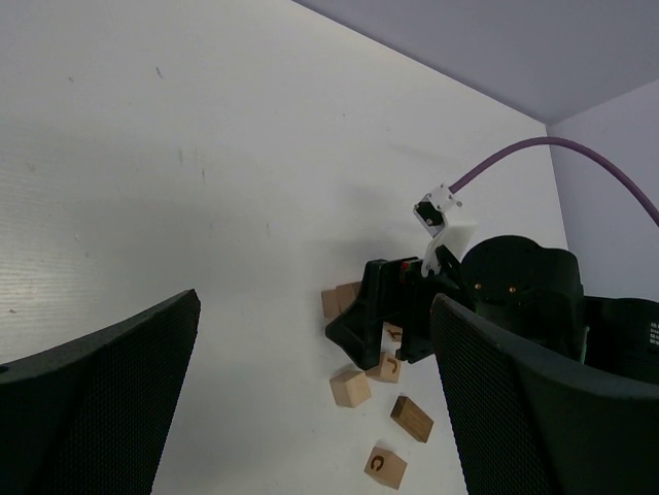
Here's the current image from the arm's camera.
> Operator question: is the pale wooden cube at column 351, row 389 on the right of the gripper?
yep
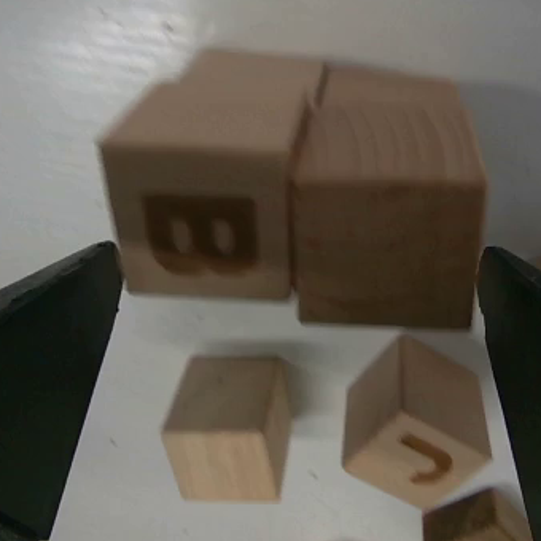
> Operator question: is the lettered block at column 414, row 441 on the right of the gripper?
yep
